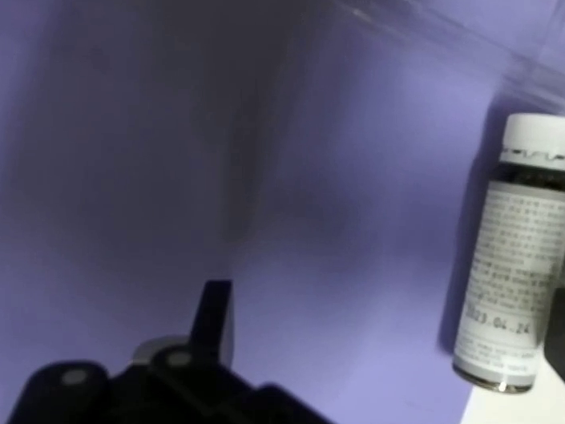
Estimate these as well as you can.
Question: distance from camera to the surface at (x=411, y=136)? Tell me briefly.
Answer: The camera is 18 centimetres from the surface at (x=411, y=136).

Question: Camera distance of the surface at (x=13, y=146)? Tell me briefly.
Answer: Somewhere near 17 centimetres.

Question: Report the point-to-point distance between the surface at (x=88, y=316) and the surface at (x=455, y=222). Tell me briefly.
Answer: I get 12 centimetres.

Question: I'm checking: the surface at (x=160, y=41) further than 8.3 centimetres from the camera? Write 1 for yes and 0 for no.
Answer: 1

